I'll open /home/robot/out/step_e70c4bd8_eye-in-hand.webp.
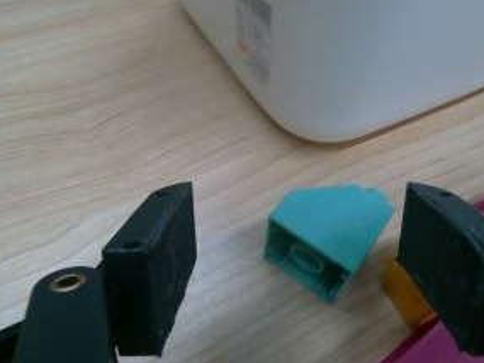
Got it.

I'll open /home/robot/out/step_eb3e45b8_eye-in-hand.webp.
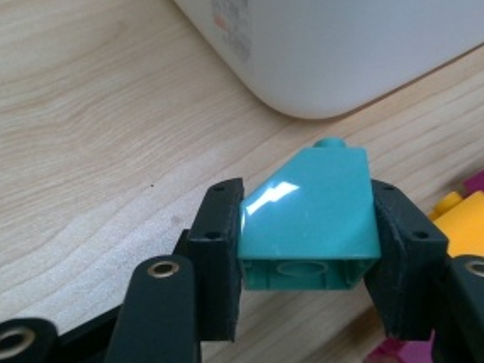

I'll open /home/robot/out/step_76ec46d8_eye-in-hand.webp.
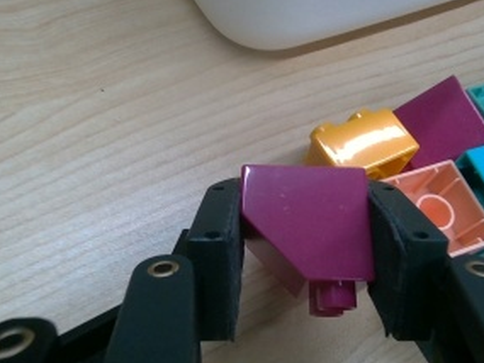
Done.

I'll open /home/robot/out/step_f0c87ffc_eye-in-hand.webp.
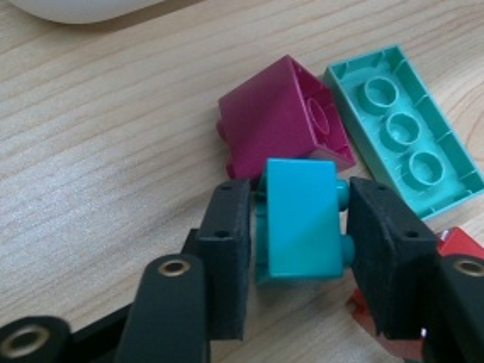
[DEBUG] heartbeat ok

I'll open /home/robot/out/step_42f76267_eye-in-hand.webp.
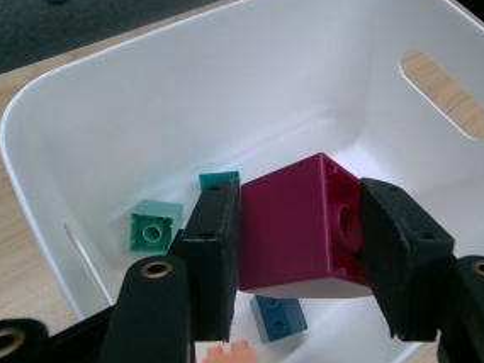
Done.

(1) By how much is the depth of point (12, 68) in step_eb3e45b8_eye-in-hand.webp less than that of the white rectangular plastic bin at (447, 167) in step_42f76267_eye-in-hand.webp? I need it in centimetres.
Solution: 9.2 cm
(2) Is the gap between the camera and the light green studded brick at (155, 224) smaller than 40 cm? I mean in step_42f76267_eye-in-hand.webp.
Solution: yep
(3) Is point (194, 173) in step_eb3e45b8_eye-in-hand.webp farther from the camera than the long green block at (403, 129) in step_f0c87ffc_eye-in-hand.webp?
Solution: yep
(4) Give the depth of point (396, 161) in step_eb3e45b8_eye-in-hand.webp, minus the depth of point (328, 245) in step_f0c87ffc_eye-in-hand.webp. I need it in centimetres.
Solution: 7.1 cm
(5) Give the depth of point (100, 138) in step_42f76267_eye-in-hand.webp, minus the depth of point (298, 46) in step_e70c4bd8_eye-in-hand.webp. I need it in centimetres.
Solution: 9.0 cm
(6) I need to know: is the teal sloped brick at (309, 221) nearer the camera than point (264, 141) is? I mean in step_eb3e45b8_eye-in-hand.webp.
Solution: yep
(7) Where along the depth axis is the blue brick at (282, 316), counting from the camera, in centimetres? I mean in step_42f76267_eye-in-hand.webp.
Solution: about 24.0 cm
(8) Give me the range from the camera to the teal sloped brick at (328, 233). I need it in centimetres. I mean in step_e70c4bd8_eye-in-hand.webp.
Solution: about 11.2 cm
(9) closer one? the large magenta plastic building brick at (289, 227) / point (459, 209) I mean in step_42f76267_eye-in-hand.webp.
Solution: the large magenta plastic building brick at (289, 227)
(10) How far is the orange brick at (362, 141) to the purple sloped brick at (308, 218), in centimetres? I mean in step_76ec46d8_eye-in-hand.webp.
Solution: about 4.4 cm
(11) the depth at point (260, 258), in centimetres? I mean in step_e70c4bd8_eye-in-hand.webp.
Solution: about 14.1 cm
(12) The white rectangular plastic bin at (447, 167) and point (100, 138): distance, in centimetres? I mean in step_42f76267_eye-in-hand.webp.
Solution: about 24.6 cm
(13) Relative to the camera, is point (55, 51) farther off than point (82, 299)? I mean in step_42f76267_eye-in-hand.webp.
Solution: yep
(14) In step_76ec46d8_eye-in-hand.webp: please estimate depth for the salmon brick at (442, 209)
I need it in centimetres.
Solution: about 12.2 cm
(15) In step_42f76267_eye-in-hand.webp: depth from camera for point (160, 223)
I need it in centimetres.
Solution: about 26.4 cm
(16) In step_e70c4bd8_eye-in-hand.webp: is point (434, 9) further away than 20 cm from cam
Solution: nope
